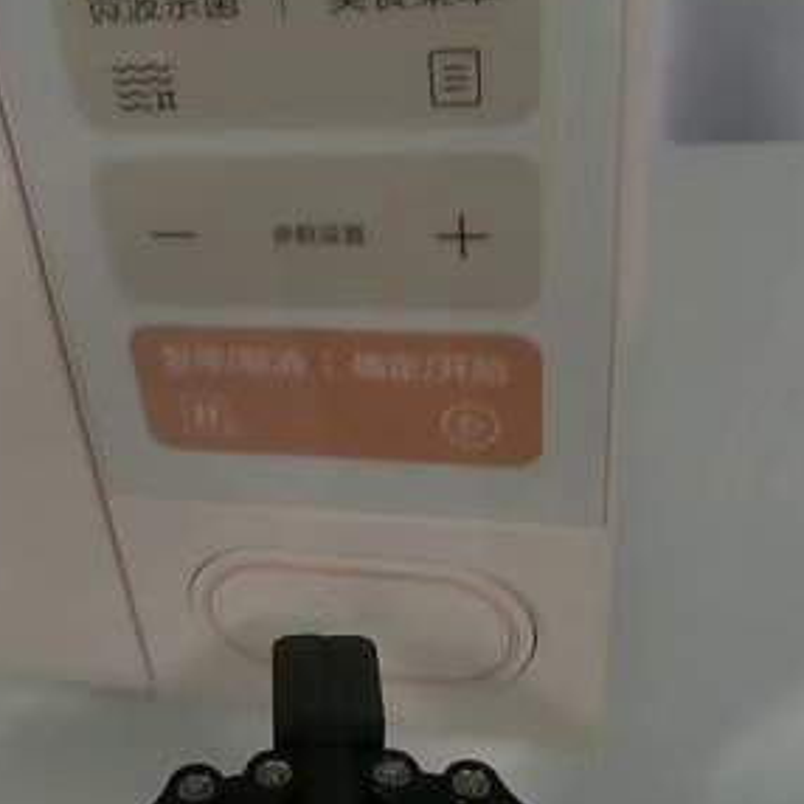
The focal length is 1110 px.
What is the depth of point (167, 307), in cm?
15.7
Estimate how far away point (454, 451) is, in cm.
16.0
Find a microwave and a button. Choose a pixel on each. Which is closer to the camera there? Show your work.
Microwave: at (9, 80), depth ≈ 14.4 cm
Button: at (442, 625), depth ≈ 18.0 cm
Depths: 14.4 < 18.0
Closer: microwave
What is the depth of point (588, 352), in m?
0.15
